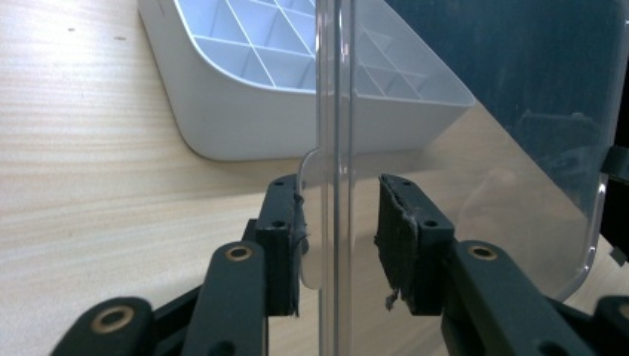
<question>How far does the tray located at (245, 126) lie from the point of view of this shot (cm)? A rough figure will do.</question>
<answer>21 cm</answer>
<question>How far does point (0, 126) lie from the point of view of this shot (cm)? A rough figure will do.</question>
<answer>18 cm</answer>
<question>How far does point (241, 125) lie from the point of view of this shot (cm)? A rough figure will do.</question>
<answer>21 cm</answer>
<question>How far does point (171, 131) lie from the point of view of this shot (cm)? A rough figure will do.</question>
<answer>24 cm</answer>
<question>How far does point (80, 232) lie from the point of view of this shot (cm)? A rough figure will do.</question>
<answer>17 cm</answer>
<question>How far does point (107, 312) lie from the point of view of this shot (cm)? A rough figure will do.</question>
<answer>5 cm</answer>
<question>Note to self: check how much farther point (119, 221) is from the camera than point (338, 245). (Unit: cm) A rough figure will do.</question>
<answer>9 cm</answer>
